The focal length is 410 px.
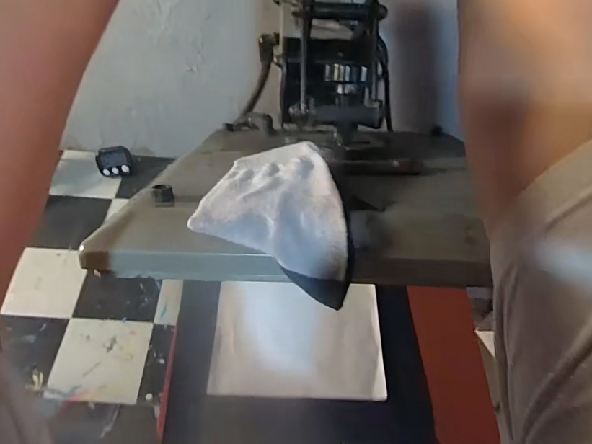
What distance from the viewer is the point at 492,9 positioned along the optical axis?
0.182m

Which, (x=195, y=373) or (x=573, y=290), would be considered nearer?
(x=573, y=290)

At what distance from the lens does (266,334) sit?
0.525 meters

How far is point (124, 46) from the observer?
801 mm

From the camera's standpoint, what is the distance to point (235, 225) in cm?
26.3

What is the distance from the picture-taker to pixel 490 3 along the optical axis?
0.599 ft

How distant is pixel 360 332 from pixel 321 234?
0.302m

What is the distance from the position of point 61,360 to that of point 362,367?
0.473 meters

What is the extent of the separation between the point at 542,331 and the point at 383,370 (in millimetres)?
365

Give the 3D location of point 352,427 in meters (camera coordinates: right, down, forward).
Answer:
(0.064, 0.237, 0.478)

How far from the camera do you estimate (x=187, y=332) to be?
514 millimetres

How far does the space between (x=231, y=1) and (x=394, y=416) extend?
2.203 ft

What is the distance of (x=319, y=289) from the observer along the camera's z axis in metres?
0.264

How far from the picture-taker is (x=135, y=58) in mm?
821

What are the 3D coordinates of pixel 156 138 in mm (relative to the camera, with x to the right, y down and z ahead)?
(-333, -199, 973)

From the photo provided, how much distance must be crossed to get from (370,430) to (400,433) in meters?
0.033

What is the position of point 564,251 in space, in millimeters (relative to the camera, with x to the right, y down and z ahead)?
(102, 11, 159)

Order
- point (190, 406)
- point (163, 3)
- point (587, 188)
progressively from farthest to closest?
point (163, 3)
point (190, 406)
point (587, 188)

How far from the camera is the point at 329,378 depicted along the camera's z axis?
1.649 ft

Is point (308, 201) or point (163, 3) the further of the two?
point (163, 3)

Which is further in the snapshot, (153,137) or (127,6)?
(153,137)

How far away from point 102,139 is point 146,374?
62.3cm

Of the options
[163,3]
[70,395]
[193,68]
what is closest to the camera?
[70,395]
